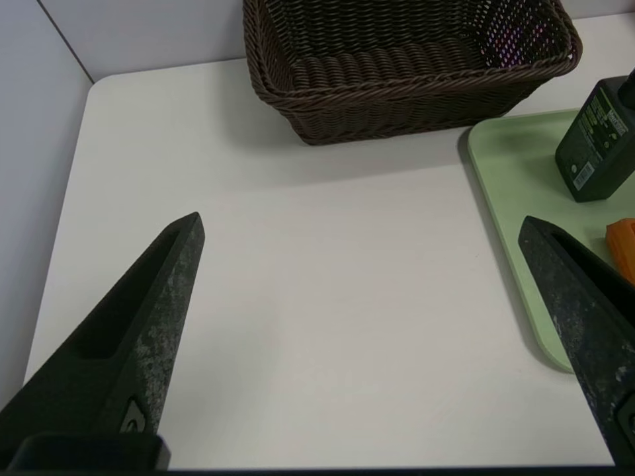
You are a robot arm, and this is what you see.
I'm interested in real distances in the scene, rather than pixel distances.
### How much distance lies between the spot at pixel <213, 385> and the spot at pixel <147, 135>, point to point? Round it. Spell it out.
Thirty centimetres

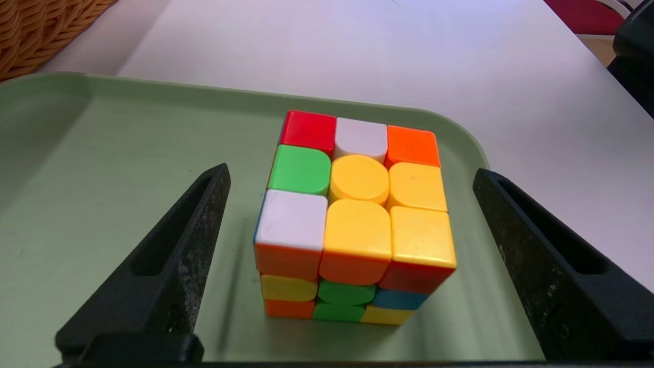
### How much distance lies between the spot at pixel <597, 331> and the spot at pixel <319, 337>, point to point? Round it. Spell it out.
Nine centimetres

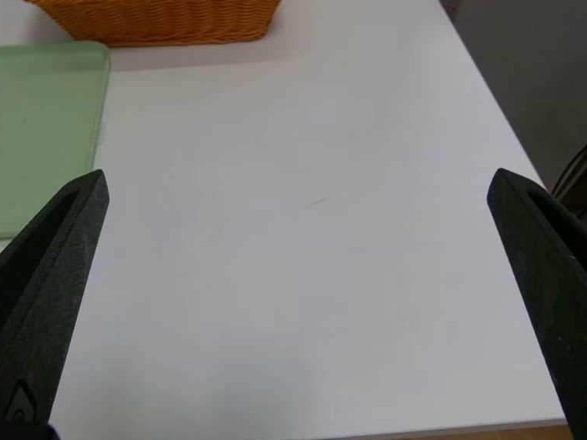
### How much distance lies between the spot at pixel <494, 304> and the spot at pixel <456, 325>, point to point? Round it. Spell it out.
Four centimetres

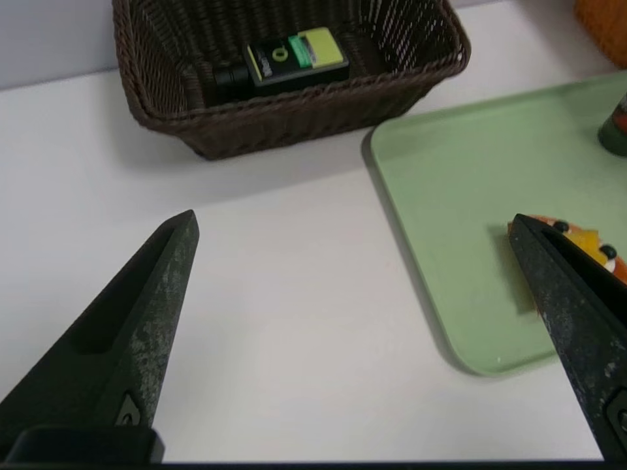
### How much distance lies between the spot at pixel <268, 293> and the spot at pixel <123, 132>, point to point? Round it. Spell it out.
Twenty-four centimetres

